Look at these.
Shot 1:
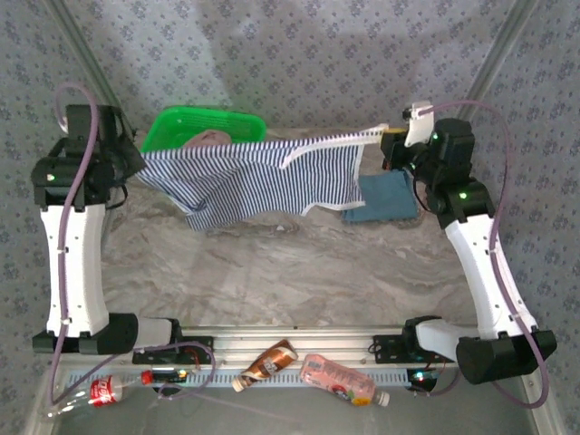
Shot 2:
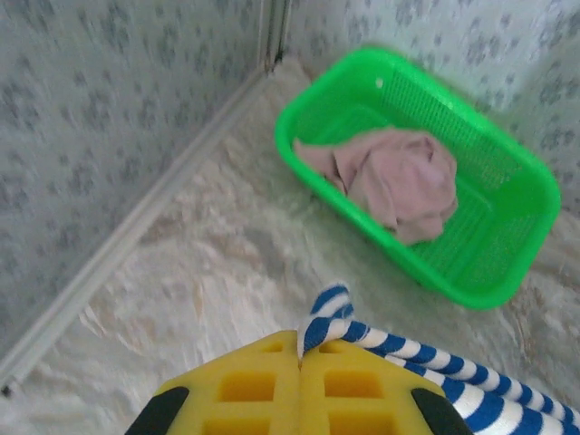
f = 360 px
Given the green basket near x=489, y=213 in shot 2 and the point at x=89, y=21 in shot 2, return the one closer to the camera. The point at x=89, y=21 in shot 2.
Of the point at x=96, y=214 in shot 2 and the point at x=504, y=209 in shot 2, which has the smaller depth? The point at x=96, y=214 in shot 2.
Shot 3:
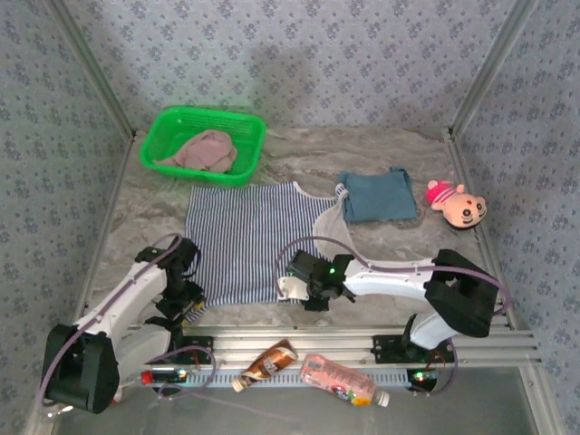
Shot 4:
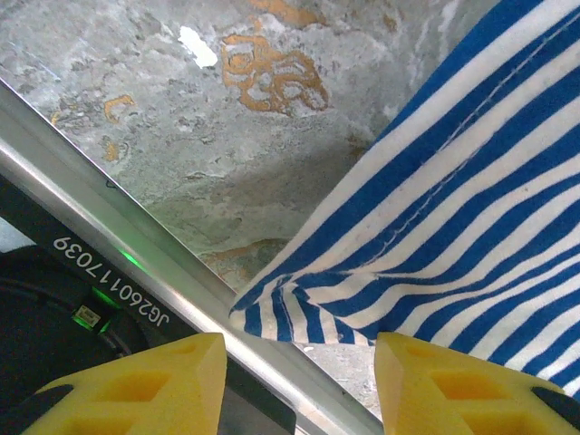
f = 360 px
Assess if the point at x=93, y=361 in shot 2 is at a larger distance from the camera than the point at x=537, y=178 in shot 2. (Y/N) N.
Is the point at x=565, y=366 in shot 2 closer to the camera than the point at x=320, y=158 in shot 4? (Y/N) N.
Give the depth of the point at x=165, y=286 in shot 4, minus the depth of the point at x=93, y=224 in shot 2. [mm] -354 millimetres.
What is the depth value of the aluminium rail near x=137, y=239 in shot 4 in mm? 109 millimetres.
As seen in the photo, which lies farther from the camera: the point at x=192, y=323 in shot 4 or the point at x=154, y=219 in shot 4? The point at x=192, y=323 in shot 4.
